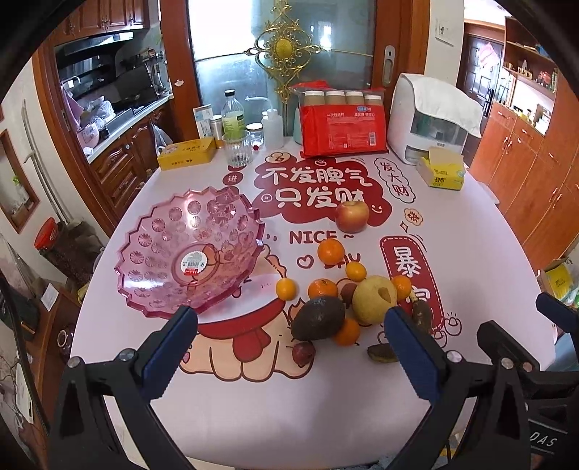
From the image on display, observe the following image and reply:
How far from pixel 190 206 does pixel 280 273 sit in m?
0.23

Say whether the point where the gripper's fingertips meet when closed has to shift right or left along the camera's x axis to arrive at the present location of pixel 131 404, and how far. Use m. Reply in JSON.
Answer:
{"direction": "left", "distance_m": 0.047}

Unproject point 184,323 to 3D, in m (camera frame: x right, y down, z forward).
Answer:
(-0.050, 0.038, 0.094)

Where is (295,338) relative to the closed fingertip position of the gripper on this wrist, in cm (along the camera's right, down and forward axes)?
(1.1, 9.4, 15.7)

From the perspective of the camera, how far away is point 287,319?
0.32 metres

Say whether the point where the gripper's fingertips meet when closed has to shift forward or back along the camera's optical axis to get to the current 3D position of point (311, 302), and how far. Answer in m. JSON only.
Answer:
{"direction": "forward", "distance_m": 0.152}

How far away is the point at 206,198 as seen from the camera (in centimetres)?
42.1

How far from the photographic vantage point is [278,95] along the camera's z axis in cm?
64.2

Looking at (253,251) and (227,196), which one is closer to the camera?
(253,251)

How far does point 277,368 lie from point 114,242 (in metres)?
0.48

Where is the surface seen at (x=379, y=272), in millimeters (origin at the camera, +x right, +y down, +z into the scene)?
(162, 48, 372)

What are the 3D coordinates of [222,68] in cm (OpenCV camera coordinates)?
(-22.1, -59.6, 55.0)

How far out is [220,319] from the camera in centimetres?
32.3

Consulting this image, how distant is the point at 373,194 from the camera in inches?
20.06

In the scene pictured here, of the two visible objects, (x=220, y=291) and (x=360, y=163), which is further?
(x=360, y=163)

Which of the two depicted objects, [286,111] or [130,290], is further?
[286,111]

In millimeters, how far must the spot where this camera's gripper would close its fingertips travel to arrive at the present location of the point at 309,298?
197

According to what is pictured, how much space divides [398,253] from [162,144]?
197.4cm

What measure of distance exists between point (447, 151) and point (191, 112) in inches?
33.90

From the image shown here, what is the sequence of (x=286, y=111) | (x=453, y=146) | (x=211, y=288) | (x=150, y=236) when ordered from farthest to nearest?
(x=286, y=111) > (x=453, y=146) > (x=150, y=236) > (x=211, y=288)

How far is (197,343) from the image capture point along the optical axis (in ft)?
0.97

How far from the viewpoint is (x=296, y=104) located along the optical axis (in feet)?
2.12

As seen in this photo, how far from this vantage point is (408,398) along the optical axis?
231 mm

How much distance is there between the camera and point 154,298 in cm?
30.2

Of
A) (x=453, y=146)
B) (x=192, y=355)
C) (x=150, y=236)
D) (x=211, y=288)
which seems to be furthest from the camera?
(x=453, y=146)

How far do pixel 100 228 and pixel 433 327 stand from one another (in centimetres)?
164.1

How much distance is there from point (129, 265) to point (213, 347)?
21.1 centimetres
